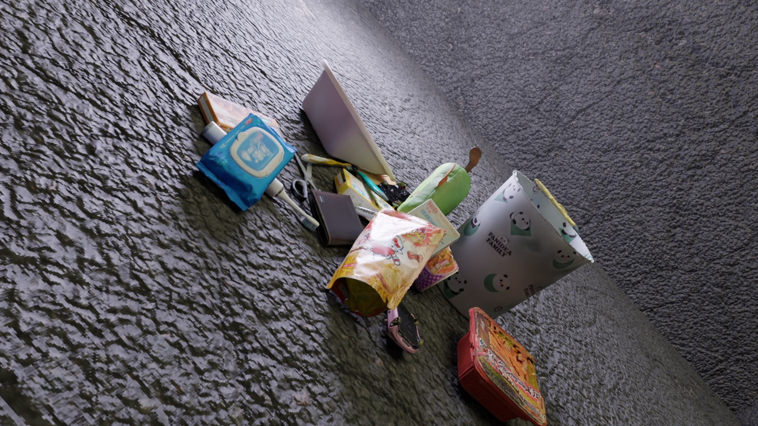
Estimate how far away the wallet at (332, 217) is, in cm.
90.0
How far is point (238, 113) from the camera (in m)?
0.876
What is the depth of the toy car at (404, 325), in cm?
81.8
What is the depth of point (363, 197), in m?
1.016
